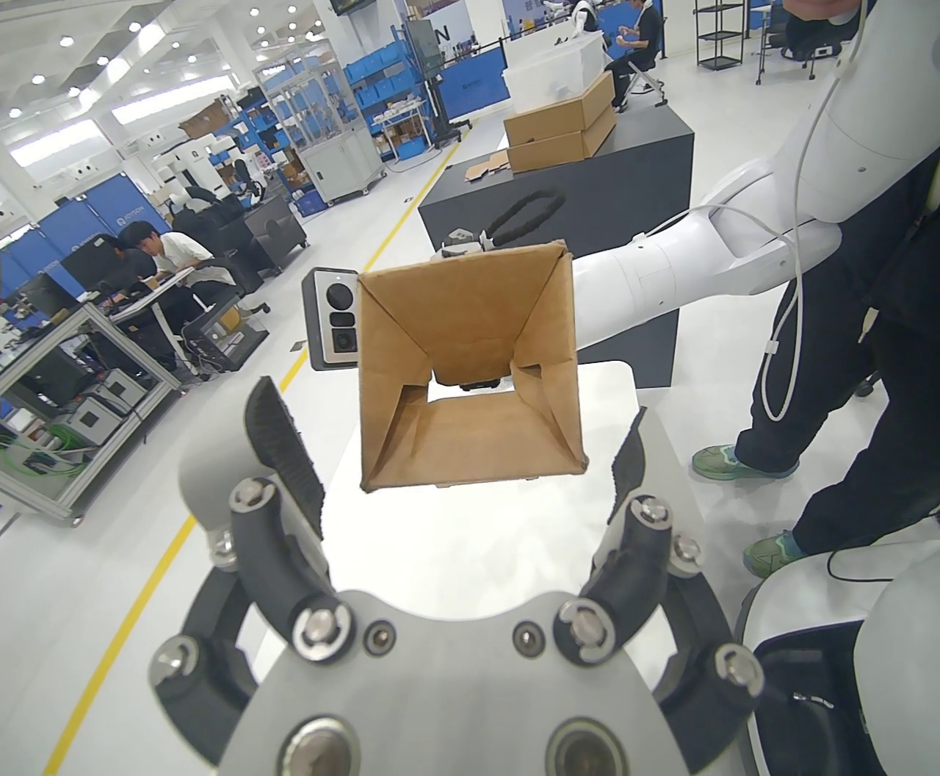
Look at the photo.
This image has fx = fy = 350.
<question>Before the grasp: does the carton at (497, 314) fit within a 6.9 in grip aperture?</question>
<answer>Yes.</answer>
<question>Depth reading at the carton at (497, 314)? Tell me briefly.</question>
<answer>The estimated depth of the carton at (497, 314) from the camera is 5.4 in.</answer>
